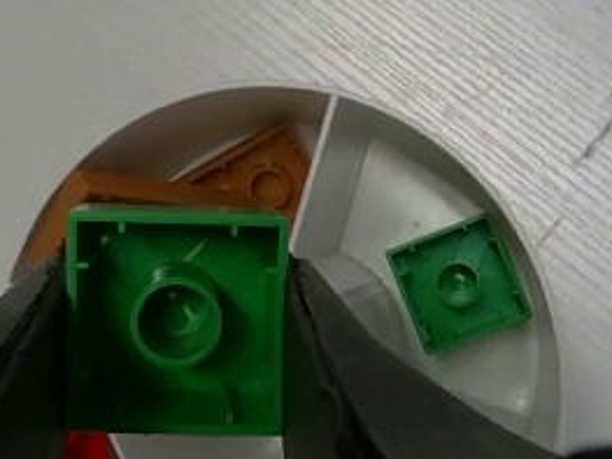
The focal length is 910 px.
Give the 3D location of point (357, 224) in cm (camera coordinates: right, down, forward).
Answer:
(1.5, -0.2, 27.5)

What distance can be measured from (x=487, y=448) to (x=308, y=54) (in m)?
0.261

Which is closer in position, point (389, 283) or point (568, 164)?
point (389, 283)

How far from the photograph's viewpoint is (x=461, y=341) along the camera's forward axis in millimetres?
267

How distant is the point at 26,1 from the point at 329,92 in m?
0.176

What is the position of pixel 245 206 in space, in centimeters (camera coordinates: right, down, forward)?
(-1.8, -0.7, 27.1)

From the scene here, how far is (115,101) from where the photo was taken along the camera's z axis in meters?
0.340

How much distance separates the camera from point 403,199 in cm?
27.0

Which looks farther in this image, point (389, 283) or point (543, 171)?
point (543, 171)

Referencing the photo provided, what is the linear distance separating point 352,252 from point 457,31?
0.092 m

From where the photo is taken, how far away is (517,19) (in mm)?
312

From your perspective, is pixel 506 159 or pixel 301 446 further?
pixel 506 159

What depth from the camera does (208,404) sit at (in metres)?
0.134

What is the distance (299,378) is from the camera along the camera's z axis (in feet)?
0.369

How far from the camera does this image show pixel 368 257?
0.908 ft

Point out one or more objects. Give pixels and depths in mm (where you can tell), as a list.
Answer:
- round white divided bowl (475, 199)
- green lego (178, 320): 133 mm

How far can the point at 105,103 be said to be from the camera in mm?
341

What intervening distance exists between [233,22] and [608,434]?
18.9cm
